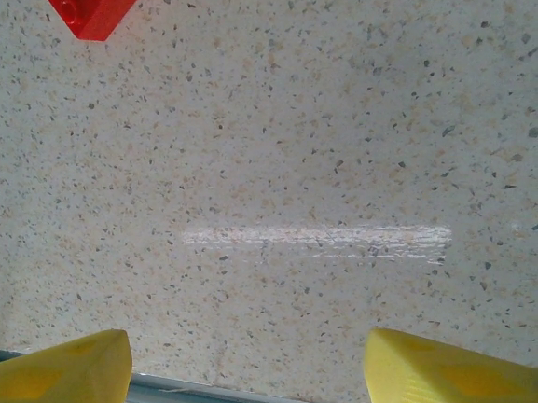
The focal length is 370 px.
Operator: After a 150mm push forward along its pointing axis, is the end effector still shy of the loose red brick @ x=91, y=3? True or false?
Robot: False.
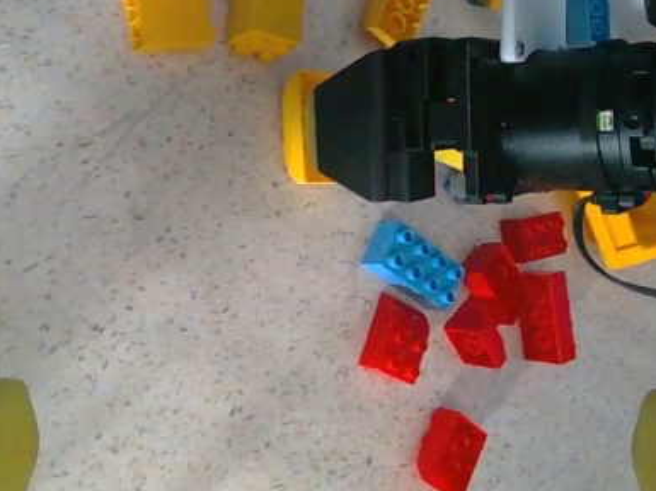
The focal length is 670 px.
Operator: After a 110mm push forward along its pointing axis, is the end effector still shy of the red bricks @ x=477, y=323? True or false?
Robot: True.
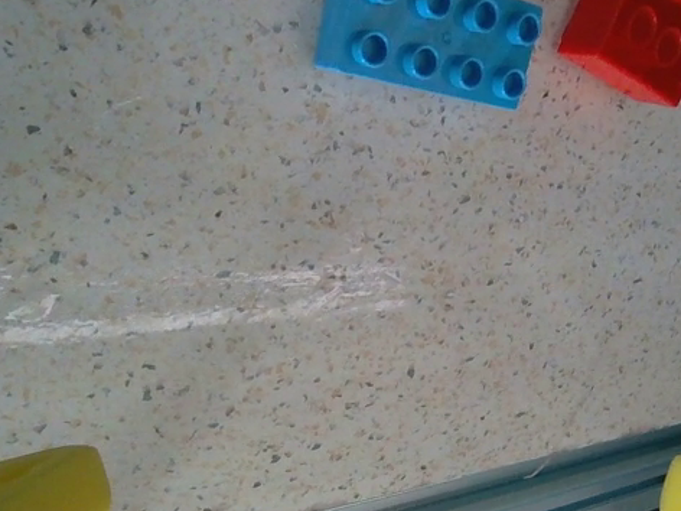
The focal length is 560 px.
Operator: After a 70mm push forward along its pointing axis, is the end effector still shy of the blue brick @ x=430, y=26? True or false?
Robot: True.
